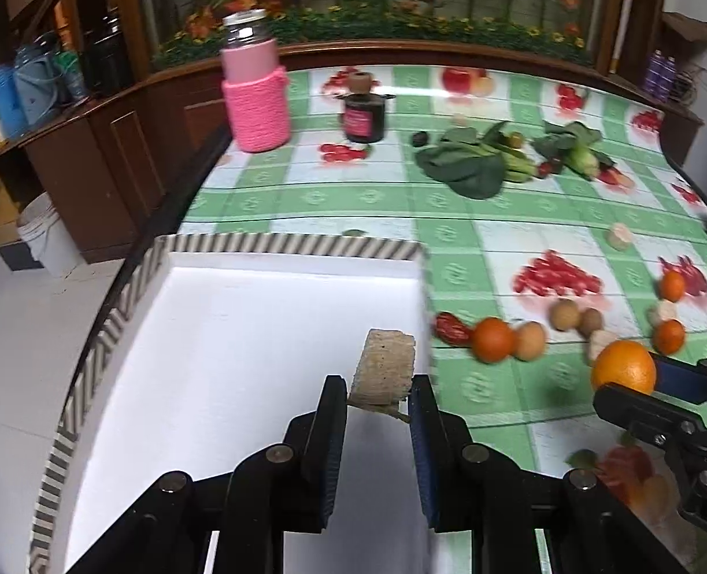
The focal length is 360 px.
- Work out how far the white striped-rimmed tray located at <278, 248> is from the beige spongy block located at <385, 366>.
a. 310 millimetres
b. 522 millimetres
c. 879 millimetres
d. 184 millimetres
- d
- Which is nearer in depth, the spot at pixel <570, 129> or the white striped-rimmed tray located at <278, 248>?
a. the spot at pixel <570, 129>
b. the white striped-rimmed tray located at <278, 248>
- b
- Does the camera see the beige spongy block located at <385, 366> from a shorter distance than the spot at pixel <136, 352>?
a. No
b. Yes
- b
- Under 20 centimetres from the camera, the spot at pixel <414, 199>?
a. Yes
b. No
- b
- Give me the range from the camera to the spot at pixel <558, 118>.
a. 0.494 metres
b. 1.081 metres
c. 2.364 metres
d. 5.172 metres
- a
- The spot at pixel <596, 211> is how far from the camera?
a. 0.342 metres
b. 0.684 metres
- a
